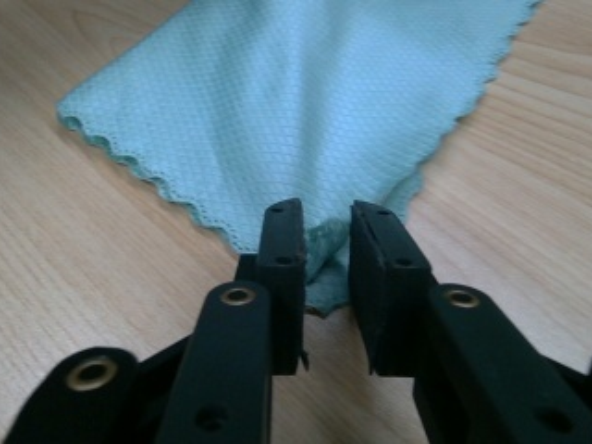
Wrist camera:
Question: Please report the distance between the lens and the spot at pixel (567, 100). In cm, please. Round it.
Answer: 15 centimetres

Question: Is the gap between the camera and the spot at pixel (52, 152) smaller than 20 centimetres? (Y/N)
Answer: Y

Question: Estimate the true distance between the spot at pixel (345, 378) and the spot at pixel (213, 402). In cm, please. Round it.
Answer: 6 centimetres

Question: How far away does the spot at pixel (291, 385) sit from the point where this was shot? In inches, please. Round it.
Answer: 4 inches

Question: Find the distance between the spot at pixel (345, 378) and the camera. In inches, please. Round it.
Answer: 4 inches

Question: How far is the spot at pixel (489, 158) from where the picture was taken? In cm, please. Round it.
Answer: 13 centimetres

